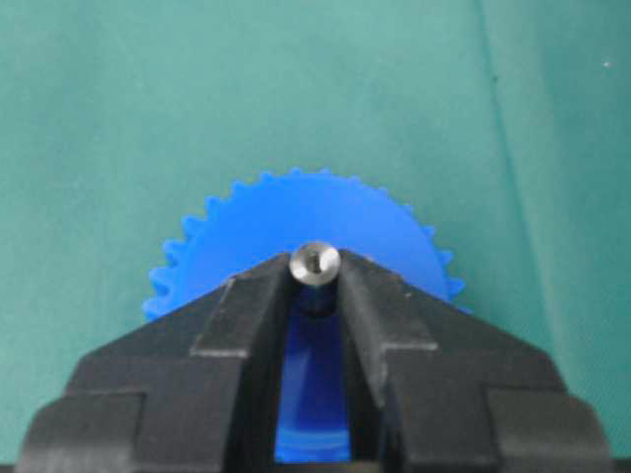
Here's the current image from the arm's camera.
**the depth at the shaft located at 314,263?**
6.0 inches

**the depth at the point at 301,395?**
6.3 inches

**the depth at the point at 509,257?**
8.4 inches

**the depth at the point at 496,299?**
8.1 inches

**the depth at the point at 410,89?**
9.3 inches

